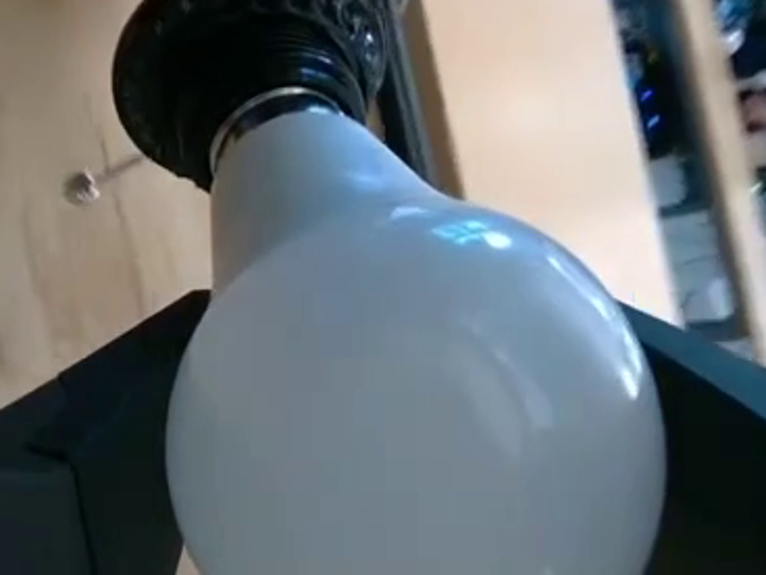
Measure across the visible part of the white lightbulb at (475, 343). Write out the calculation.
Actual size ~ 4.7 cm
Endpoints: (192, 343), (635, 343)
Apparent size = 635 - 192 = 443 px
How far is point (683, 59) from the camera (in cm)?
194.0
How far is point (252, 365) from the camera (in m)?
0.07
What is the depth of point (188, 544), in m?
0.07
